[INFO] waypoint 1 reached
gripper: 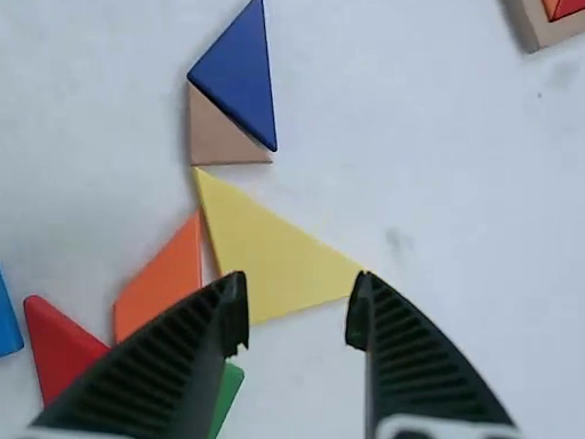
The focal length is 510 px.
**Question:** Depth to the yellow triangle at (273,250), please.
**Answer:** 0.204 m

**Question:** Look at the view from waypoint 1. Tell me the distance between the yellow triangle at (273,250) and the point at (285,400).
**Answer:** 0.066 m

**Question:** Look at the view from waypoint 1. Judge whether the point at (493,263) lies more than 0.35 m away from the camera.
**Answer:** nope

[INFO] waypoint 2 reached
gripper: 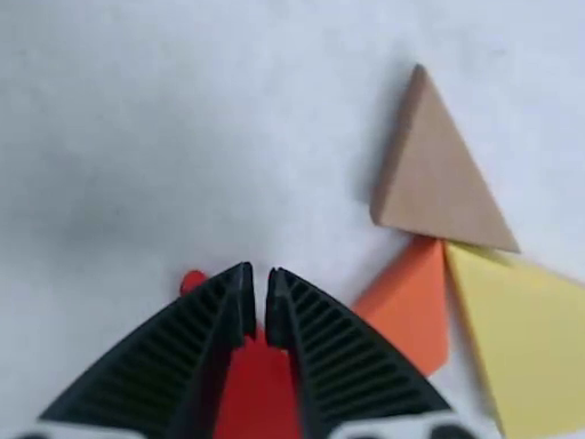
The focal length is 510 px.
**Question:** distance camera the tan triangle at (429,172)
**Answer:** 0.108 m

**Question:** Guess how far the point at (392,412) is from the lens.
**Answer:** 0.084 m

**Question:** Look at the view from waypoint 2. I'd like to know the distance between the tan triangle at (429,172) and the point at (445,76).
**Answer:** 0.020 m

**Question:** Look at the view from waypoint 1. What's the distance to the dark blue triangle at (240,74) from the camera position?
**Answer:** 0.199 m

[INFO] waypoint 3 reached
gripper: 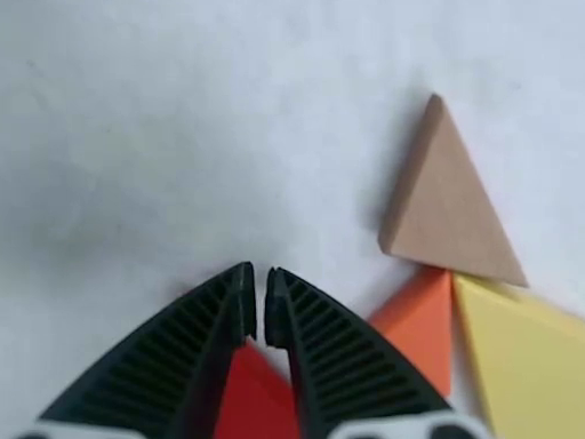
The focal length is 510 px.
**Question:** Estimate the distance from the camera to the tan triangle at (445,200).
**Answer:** 0.107 m

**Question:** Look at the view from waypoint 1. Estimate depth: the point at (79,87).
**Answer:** 0.197 m

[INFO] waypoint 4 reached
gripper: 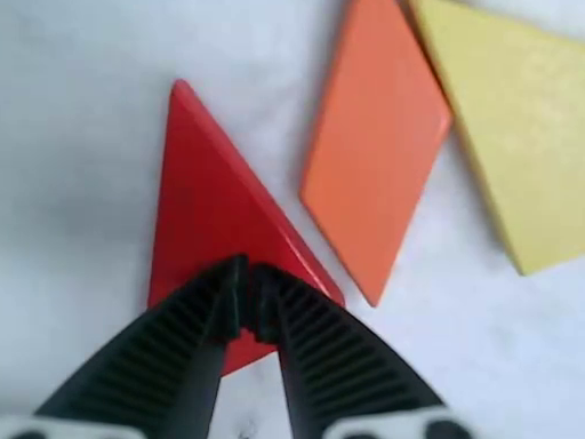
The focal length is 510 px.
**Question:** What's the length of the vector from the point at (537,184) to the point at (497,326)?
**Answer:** 0.045 m

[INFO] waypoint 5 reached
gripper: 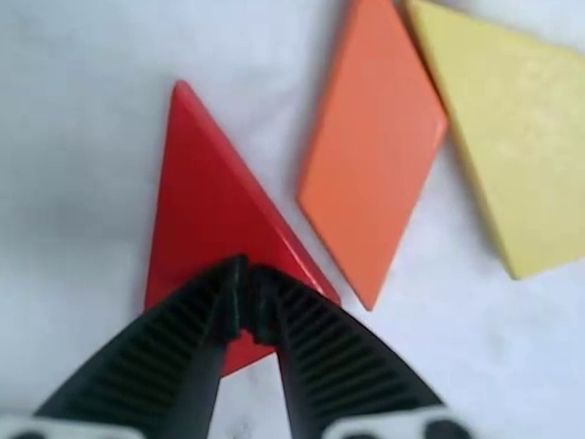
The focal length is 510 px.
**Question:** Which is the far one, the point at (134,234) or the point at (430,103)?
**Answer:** the point at (134,234)

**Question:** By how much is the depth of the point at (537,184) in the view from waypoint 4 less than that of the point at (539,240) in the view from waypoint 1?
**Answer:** 0.126 m

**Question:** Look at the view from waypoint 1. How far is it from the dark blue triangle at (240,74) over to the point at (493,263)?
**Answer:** 0.134 m

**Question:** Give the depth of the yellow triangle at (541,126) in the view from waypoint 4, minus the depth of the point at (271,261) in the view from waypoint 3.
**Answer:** -0.026 m

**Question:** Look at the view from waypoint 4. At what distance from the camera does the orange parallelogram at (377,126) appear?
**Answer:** 0.104 m

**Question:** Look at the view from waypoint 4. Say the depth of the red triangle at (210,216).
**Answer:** 0.118 m

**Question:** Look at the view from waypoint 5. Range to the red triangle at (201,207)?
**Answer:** 0.116 m

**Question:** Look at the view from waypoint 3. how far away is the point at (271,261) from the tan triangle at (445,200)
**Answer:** 0.042 m

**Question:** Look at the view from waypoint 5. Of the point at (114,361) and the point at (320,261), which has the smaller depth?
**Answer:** the point at (114,361)

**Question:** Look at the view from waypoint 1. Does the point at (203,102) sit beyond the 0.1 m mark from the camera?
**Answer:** yep

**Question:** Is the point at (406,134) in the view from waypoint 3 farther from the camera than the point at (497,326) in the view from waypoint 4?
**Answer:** nope

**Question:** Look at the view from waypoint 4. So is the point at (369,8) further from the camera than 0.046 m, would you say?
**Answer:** yep

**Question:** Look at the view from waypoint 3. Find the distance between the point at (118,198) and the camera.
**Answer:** 0.117 m

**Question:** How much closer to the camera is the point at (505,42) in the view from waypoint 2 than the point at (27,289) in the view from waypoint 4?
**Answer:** 0.031 m

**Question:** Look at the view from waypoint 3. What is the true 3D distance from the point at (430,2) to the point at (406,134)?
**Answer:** 0.026 m

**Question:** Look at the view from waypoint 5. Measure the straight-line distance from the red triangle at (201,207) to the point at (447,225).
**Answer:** 0.056 m

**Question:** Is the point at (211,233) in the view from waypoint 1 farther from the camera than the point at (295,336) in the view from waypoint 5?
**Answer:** yep

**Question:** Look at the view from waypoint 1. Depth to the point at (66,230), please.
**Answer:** 0.200 m

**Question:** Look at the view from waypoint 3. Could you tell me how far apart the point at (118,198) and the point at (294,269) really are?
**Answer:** 0.044 m

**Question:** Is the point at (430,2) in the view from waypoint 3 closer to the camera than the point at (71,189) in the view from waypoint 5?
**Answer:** yep

